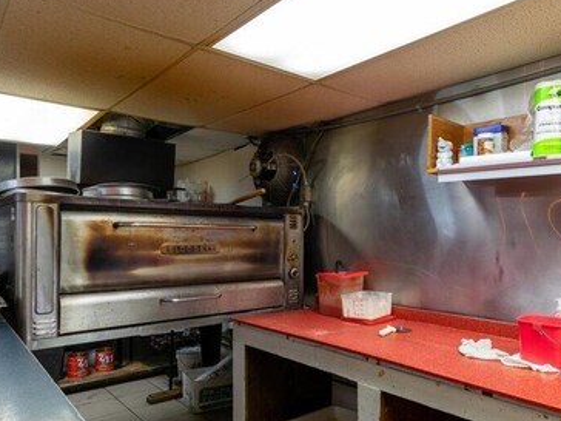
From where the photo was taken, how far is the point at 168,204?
8.18 ft

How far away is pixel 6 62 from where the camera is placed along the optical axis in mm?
2147

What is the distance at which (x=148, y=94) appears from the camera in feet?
8.52

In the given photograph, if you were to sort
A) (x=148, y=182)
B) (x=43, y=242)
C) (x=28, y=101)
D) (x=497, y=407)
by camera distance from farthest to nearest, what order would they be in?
(x=148, y=182) → (x=28, y=101) → (x=43, y=242) → (x=497, y=407)

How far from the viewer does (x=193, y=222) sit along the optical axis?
102 inches

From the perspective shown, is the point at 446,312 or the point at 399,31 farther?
the point at 446,312

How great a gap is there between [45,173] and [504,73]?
179 inches

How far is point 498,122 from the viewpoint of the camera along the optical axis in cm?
208

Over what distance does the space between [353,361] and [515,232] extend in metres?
0.99

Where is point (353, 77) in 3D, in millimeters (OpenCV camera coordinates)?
(377, -663, 2254)

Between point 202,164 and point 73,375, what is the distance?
7.59ft

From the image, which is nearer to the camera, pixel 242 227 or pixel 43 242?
pixel 43 242

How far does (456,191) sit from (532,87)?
60 centimetres

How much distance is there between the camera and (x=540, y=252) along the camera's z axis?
1.95 m

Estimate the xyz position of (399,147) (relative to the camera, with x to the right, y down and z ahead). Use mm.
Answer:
(726, -374, 2643)

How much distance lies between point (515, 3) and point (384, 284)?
1677 millimetres

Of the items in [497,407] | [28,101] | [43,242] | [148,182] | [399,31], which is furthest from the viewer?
[148,182]

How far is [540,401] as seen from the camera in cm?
123

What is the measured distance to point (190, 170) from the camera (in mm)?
5037

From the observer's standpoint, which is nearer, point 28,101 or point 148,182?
point 28,101

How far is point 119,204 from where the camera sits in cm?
236

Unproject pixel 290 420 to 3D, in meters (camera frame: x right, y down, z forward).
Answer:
(0.07, 1.26, 2.59)

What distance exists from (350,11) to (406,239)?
1382mm
